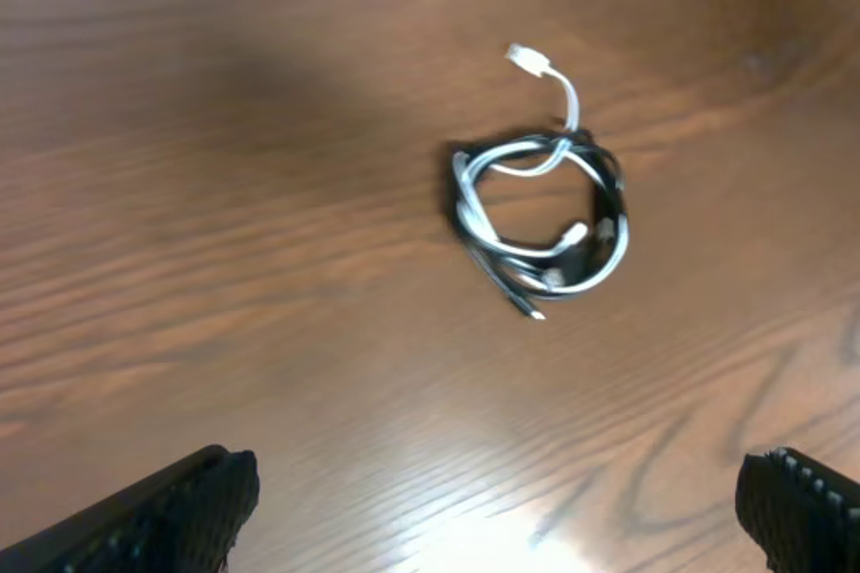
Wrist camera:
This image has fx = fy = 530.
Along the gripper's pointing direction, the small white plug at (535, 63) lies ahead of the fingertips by 35.2 centimeters.
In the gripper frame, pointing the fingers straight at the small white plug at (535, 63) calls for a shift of 2.5 centimeters right and 5.3 centimeters up.
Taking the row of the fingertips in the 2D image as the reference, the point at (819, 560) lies below it.
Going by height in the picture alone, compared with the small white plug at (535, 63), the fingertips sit lower.
